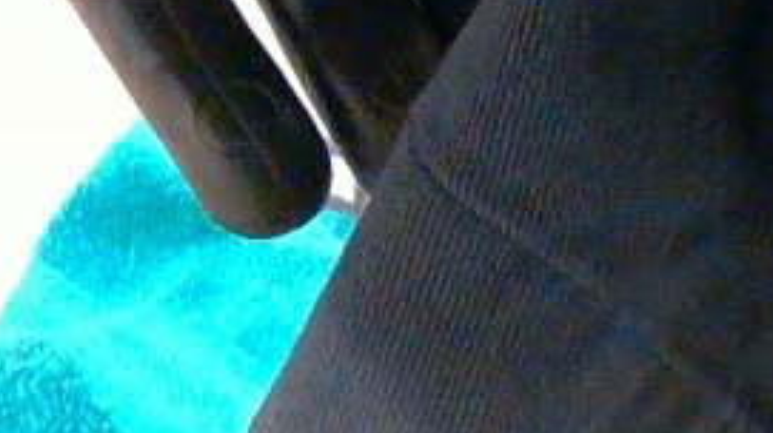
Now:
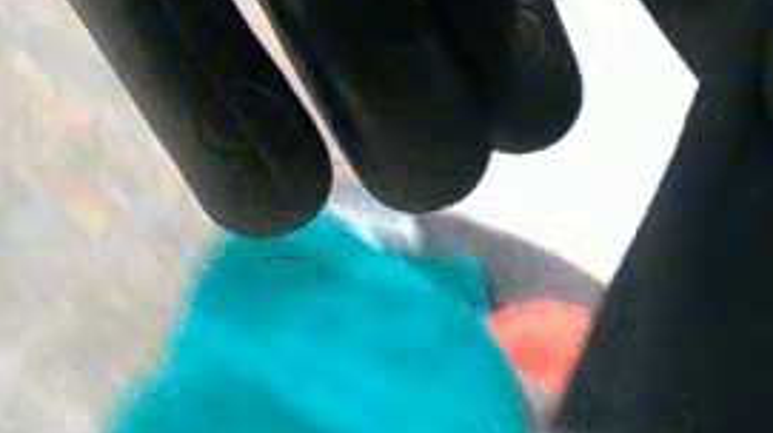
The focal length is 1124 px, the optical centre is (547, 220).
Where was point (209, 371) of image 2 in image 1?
[12, 345]
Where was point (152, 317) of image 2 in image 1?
hidden
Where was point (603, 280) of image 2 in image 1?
hidden
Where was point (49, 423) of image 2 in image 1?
out of view
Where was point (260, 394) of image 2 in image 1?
[66, 386]
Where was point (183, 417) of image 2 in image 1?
out of view
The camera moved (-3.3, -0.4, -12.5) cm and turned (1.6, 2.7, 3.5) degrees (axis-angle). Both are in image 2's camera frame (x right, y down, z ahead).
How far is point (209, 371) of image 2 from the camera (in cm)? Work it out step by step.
In image 1: (12, 345)
Lens distortion: small
With the camera's turn undone = (12, 345) rotated by (-1.6, -2.7, -3.5) degrees = (-47, 415)
Parallax in x = -47 - 209 = -256 px
Pixels from centre = -47 - 547 = -594 px
Depth = (focal length · move right - pixels from centre · move ahead) / parallax = (1124 · (-3.3) - (-594) · (-12.5)) / (-256) = (-3709.2 - 7425) / (-256) = -11134.2 / (-256) = 43.5 cm
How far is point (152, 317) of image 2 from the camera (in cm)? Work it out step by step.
In image 1: hidden, so can't triangulate
Estimated depth ≈ 70.6 cm
